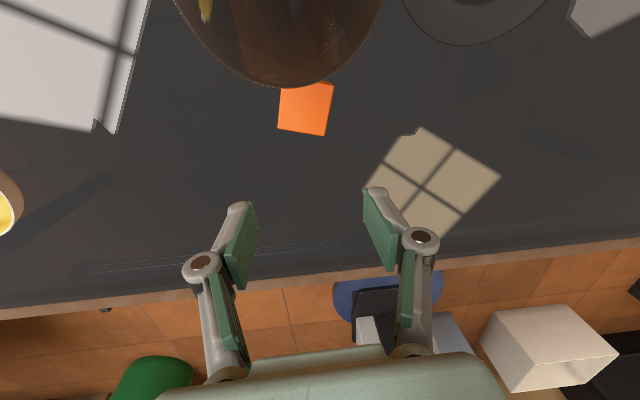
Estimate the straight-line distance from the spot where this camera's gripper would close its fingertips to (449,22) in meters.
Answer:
0.301

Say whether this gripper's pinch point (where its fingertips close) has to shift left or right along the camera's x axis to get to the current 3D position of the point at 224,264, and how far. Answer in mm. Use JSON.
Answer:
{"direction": "left", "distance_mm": 39}

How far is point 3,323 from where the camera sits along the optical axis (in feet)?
3.885

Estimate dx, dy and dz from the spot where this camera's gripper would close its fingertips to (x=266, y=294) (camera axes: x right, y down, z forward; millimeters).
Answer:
(-272, 479, 1084)

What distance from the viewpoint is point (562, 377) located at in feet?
4.703

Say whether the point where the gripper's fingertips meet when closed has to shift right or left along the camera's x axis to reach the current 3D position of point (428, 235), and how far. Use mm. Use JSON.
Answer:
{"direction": "right", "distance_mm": 50}

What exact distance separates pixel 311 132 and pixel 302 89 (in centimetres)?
5.0

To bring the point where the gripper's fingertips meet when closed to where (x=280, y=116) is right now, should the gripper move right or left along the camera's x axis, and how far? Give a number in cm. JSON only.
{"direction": "left", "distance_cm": 4.2}

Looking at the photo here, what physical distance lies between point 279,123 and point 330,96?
0.226 ft

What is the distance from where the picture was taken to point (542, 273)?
130.2cm

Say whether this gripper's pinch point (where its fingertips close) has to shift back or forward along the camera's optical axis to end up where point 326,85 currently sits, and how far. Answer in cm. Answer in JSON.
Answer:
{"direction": "forward", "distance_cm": 13.4}

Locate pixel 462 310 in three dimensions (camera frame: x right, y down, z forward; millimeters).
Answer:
(870, 674, 1434)

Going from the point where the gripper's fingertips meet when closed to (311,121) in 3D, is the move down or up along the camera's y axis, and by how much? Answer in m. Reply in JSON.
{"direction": "up", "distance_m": 0.108}

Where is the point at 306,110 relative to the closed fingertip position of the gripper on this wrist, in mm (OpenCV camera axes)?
(-11, -119, 146)

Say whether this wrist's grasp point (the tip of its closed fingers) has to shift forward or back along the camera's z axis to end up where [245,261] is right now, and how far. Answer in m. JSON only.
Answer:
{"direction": "back", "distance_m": 0.021}

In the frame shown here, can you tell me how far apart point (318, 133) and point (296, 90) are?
0.183 feet

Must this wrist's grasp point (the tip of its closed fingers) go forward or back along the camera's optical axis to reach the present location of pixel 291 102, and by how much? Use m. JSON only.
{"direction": "forward", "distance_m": 0.140}

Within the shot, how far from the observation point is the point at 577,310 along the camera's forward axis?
153.5cm

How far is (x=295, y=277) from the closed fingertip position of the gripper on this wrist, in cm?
40.4

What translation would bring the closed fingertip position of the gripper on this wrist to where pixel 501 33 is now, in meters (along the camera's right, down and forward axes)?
(0.223, -0.212, 0.146)
